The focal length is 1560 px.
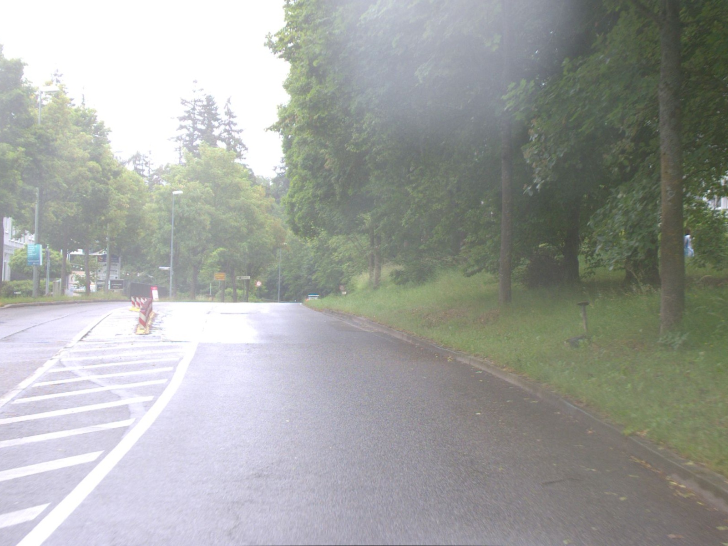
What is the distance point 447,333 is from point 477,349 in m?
3.46

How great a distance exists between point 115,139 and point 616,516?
68.0 m

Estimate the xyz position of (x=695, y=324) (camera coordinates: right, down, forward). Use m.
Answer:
(3.82, 0.58, 17.96)

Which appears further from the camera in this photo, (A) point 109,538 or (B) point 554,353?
(B) point 554,353

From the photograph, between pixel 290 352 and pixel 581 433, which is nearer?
pixel 581 433

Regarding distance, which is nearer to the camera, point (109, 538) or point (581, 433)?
point (109, 538)

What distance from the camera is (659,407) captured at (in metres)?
12.7

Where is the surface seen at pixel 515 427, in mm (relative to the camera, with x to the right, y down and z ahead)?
(1279, 1291, 13129)

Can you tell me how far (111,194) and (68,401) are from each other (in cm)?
6071

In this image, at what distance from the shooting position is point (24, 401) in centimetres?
1476

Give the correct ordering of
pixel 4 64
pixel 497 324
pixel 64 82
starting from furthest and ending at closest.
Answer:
pixel 64 82 > pixel 4 64 > pixel 497 324

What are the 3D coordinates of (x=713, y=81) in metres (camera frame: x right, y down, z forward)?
(4.47, -2.43, 19.92)

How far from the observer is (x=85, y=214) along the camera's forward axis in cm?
7323

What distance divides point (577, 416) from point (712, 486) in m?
4.37

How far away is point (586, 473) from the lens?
1059 centimetres

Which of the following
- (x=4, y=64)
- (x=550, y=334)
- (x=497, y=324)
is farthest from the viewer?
(x=4, y=64)

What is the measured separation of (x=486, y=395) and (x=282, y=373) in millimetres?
3274

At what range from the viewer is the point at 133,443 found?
11.6 meters

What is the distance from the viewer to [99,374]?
59.7 ft

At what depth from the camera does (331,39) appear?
92.8ft

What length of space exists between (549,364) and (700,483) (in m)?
7.61

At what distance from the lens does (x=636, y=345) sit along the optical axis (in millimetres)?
18040

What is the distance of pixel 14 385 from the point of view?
16328 millimetres
